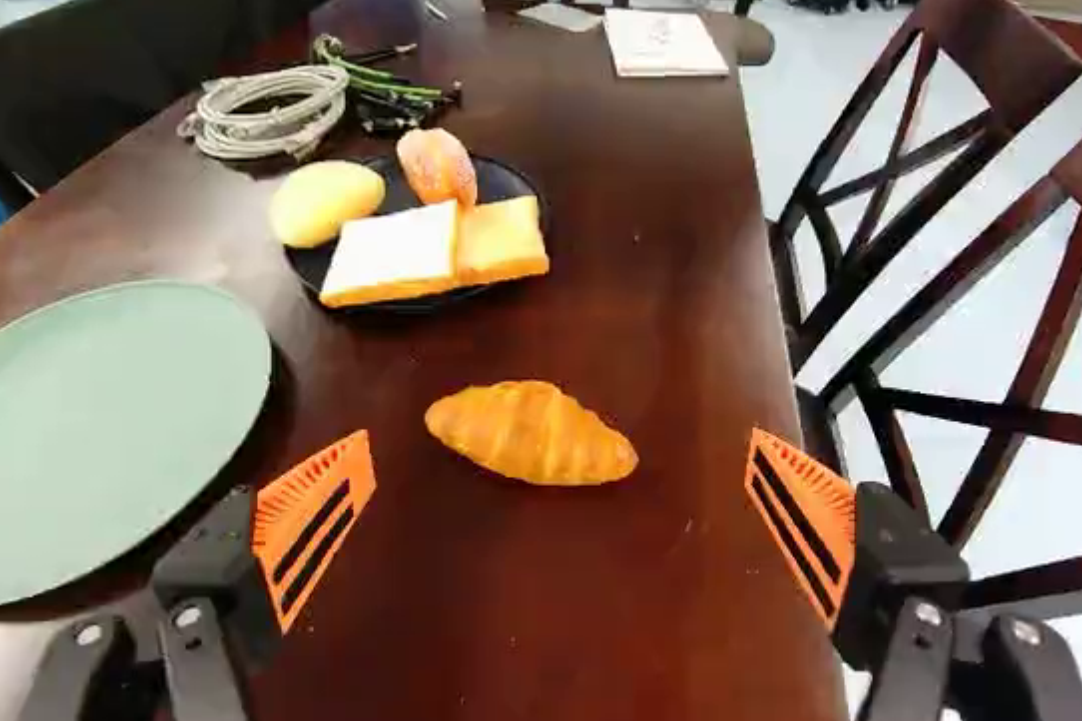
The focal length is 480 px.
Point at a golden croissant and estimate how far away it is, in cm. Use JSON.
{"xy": [530, 434], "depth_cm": 29.5}
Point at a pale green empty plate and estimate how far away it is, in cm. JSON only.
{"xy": [82, 438], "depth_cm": 31.0}
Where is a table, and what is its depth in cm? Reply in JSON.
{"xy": [667, 308], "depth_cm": 41.6}
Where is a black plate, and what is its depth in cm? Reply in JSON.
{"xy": [414, 300], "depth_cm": 40.4}
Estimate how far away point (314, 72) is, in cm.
63.4
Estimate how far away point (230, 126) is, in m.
0.532
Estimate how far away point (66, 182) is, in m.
0.508
